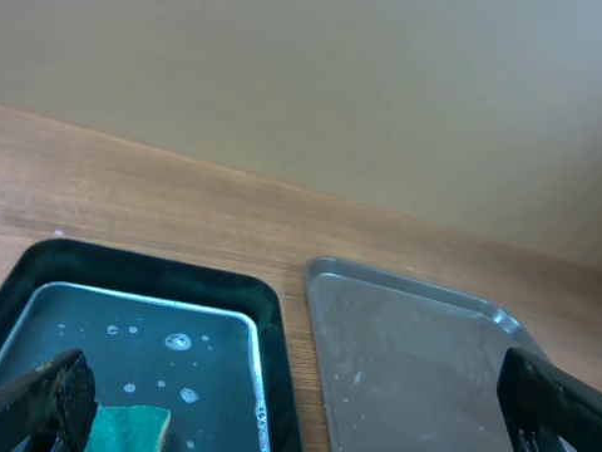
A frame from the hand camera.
[request] Need depth of pixel (x=502, y=171) from the camera. [m]
[reply] 0.713
[request] what depth is pixel (x=497, y=131) at
[m]
[reply] 0.669
[request] Which is further off, pixel (x=48, y=195) or pixel (x=49, y=87)?
[reply] pixel (x=49, y=87)
[request] Compute the norm of the vector from pixel (x=49, y=87) to pixel (x=48, y=195). [m]
[reply] 0.205
[request] depth from camera for pixel (x=356, y=224)
[m]
[reply] 0.618
[request] Pixel (x=188, y=353) from pixel (x=213, y=153), distance (m)?
[reply] 0.373
[request] What is the distance between the camera and pixel (x=213, y=153) (m)?
[reply] 0.609
[request] What's the depth of pixel (x=188, y=353) in this frame (m)?
[reply] 0.298
